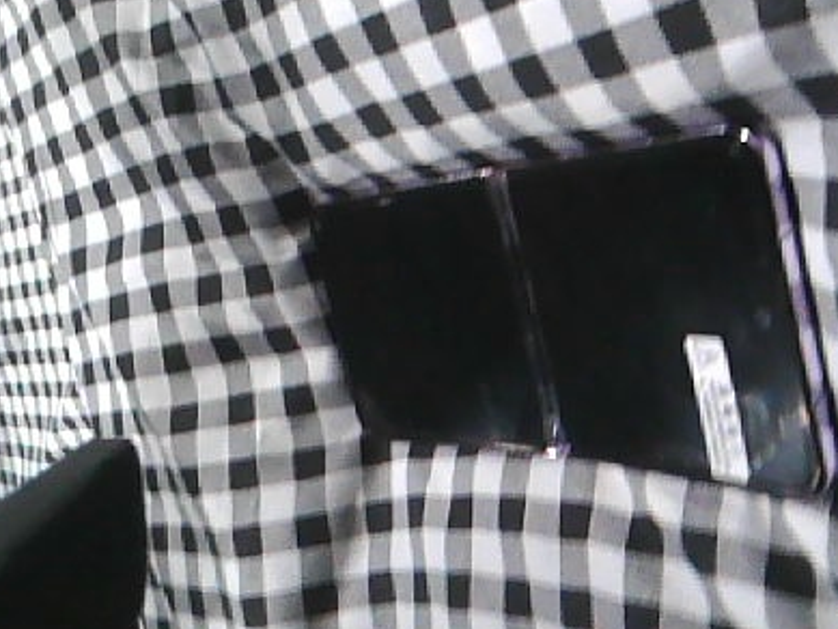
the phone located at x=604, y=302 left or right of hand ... Right
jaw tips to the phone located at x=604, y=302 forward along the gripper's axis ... 12.2 cm
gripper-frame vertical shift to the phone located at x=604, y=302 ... Down: 2.9 cm
